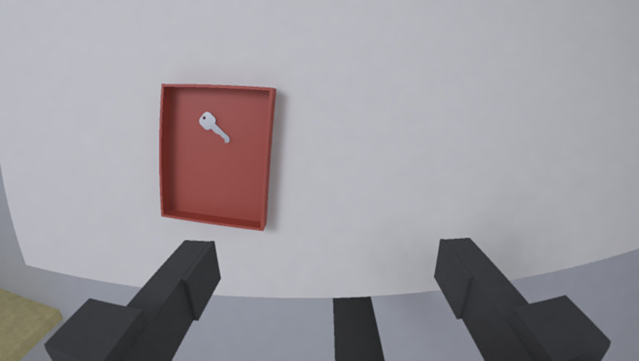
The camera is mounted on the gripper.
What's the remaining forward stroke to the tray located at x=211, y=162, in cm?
22.4 cm.
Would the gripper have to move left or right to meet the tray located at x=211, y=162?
Left.
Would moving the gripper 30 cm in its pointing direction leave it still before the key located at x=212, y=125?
Nope.
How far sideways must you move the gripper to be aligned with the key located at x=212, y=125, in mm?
Left by 134 mm.
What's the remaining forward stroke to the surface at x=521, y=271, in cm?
22.4 cm.
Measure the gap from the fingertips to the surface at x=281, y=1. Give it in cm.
30.5 cm.
